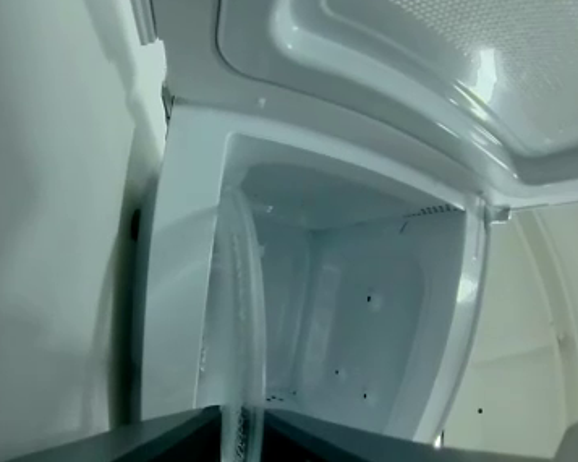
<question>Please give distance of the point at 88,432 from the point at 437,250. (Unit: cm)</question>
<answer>That's roughly 25.5 centimeters.</answer>
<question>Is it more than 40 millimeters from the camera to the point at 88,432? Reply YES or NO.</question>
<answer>YES</answer>
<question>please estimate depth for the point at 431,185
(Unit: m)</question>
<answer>Approximately 0.158 meters.</answer>
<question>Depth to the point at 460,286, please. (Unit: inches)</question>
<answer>6.5 inches, roughly.</answer>
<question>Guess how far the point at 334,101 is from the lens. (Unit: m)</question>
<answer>Close to 0.100 meters.</answer>
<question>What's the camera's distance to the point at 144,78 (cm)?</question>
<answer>About 11.4 centimeters.</answer>
